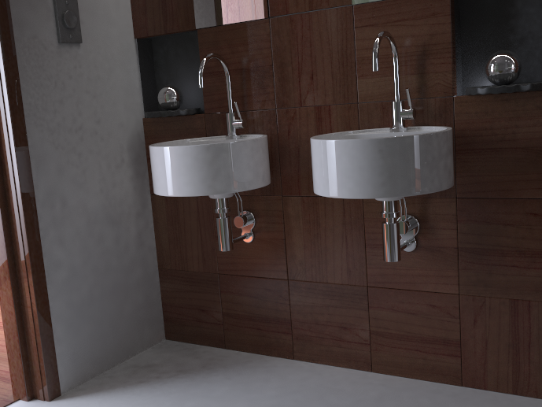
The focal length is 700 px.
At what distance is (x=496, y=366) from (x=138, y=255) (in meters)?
1.41

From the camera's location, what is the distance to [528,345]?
2.22m

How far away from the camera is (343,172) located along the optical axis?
1.98m

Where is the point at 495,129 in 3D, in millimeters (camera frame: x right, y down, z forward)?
(676, -223, 2155)

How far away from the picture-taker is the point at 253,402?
2324 millimetres

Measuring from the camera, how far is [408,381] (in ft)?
7.94

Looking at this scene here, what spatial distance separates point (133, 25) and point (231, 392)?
4.85 ft

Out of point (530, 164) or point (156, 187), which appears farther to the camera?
point (156, 187)

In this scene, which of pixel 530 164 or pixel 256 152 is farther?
pixel 256 152

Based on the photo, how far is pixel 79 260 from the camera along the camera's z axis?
254 cm

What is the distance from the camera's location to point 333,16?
2.35 metres

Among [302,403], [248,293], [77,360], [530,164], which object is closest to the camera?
[530,164]

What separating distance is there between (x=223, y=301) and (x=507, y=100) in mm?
1315

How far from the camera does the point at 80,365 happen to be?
2556 millimetres

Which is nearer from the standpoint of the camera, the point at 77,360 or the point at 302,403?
the point at 302,403

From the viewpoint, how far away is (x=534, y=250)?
2161 millimetres

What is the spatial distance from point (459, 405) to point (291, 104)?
114cm

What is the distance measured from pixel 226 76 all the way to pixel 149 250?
2.70 ft

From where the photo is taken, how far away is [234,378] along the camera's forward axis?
253 cm

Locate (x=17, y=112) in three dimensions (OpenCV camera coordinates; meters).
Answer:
(-0.85, -0.31, 2.29)

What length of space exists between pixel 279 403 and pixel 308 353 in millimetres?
357

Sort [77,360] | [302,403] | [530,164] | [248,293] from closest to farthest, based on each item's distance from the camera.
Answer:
[530,164]
[302,403]
[77,360]
[248,293]

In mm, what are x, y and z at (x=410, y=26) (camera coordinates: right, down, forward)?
(435, -555, 2231)
